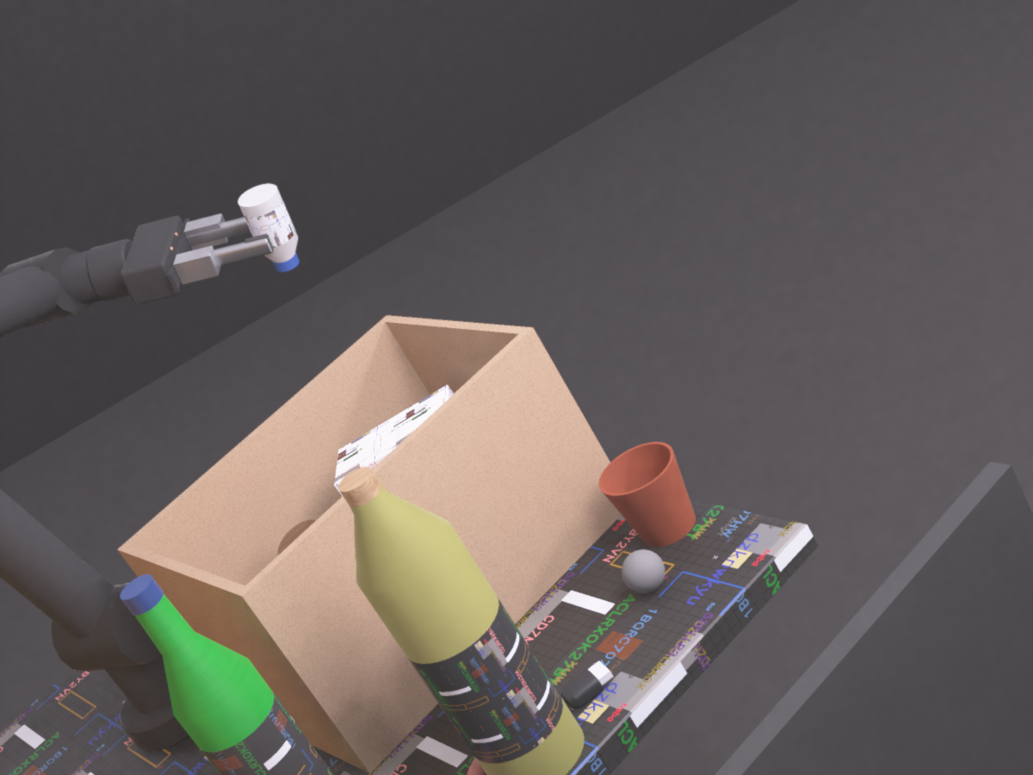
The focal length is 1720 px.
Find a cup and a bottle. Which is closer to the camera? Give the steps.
Cup: pixel (650, 493), depth ≈ 159.4 cm
Bottle: pixel (221, 696), depth ≈ 140.5 cm
Compare the depths: 140.5 < 159.4
Answer: bottle
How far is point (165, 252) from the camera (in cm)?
206.2
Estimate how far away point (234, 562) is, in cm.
174.4
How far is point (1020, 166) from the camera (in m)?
3.280
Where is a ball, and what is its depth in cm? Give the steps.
Location: (643, 571)
Edges: (628, 556), (658, 586)
Size in the image = √((658 − 628)² + (586 − 556)²) = 42 px
Physical size ≈ 3.8 cm
Depth = focal length × physical size / size in the image = 1720 × 3.8 / 42 = 155.6 cm
